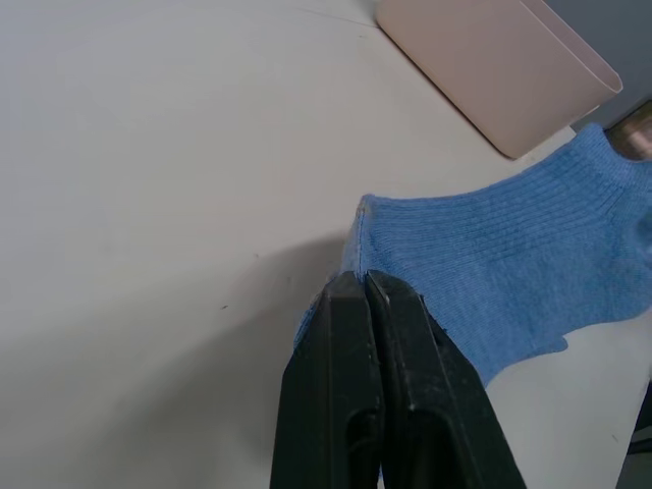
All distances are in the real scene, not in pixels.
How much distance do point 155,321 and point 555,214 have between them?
148mm

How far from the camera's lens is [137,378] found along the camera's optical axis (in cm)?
12.2

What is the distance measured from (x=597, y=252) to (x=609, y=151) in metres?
0.041

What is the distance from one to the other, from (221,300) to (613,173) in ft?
0.523

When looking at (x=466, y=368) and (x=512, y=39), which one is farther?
(x=512, y=39)

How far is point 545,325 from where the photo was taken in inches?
6.07

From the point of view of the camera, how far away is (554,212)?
0.484ft

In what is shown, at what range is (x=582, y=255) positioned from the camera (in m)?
0.152

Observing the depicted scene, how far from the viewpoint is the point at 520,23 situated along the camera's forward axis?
0.336m

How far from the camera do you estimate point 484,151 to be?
384mm

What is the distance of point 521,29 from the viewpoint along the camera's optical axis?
337 mm

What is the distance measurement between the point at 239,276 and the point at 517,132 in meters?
0.334

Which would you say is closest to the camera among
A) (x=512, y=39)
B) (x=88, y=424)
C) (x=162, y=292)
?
(x=88, y=424)

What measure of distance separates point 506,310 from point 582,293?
1.42 inches

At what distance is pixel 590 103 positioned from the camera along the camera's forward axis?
34.9 cm

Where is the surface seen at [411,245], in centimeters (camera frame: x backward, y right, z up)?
(-13.2, 2.8, -0.1)

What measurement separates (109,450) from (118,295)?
4.7 centimetres

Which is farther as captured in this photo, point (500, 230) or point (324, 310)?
point (500, 230)

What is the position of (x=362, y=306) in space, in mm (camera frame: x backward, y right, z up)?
(-75, 7, -12)

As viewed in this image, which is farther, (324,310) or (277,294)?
(277,294)

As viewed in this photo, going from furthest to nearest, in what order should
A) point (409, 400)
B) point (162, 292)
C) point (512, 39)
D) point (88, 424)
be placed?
point (512, 39), point (162, 292), point (88, 424), point (409, 400)

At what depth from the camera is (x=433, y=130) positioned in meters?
0.348

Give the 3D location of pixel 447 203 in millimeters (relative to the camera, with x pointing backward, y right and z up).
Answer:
(-135, 42, 13)
